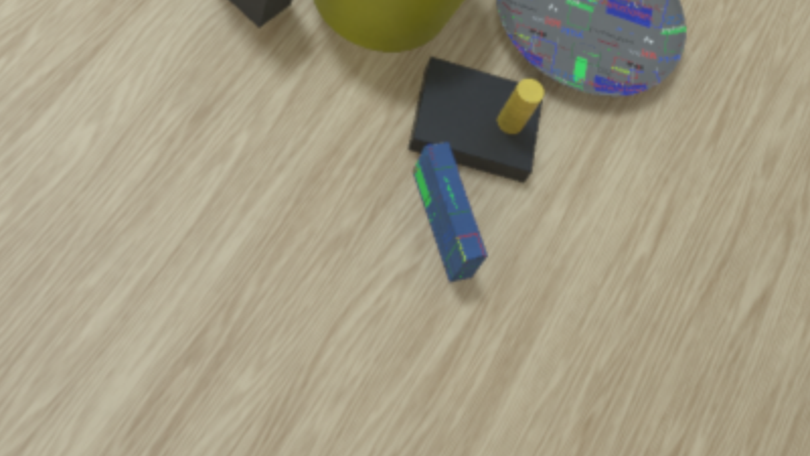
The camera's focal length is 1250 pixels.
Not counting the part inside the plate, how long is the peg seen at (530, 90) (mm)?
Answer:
38 millimeters
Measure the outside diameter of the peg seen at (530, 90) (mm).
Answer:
16 millimeters
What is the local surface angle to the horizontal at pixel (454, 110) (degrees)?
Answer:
0 deg
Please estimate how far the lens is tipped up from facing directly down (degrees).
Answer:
28 deg
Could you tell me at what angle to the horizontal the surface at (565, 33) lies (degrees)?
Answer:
0 deg
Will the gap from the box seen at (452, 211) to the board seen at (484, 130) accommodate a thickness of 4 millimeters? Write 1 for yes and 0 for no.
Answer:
1
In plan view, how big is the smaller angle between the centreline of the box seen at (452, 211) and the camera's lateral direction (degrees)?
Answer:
73 deg
